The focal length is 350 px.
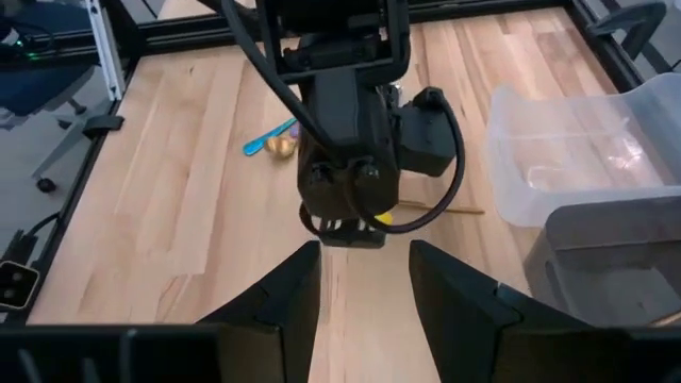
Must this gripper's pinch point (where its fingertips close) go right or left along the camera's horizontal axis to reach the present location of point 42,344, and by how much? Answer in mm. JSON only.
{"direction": "left", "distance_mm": 40}

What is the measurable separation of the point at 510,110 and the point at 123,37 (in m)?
0.63

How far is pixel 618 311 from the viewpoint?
12.52 inches

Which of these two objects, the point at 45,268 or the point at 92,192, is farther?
the point at 92,192

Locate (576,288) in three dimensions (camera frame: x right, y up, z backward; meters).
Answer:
(0.234, -0.093, -0.332)

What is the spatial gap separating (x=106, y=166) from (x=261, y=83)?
0.837ft

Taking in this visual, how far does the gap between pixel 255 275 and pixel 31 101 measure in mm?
1245

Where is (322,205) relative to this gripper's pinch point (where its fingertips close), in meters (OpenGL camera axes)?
(-0.019, 0.011, -0.098)

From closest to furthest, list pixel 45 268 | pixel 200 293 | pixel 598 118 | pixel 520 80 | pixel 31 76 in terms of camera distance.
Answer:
pixel 200 293 < pixel 45 268 < pixel 598 118 < pixel 520 80 < pixel 31 76

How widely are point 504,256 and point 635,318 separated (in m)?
0.12

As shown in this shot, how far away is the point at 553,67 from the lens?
49.4 centimetres

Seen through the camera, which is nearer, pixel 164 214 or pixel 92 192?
pixel 164 214

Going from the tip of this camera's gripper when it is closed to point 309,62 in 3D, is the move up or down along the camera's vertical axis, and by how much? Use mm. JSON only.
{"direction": "up", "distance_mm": 95}

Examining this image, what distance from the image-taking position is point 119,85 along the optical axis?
563 millimetres

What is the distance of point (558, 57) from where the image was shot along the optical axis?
50.3cm

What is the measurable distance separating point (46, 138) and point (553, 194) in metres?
2.04

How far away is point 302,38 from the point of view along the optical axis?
0.667ft

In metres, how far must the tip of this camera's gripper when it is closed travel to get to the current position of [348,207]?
0.10

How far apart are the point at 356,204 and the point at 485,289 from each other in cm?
13.0

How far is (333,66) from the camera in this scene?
200mm

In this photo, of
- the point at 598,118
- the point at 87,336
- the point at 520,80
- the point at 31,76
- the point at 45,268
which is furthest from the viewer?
the point at 31,76

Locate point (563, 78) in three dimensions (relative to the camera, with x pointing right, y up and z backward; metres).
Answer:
(0.321, 0.163, -0.481)

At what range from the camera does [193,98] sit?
0.54 m

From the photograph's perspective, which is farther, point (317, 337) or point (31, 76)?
point (31, 76)

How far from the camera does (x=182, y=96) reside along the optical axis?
0.55 m

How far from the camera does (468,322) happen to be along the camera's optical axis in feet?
0.23

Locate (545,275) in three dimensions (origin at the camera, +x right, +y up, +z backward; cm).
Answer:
(18.1, -7.1, -29.6)
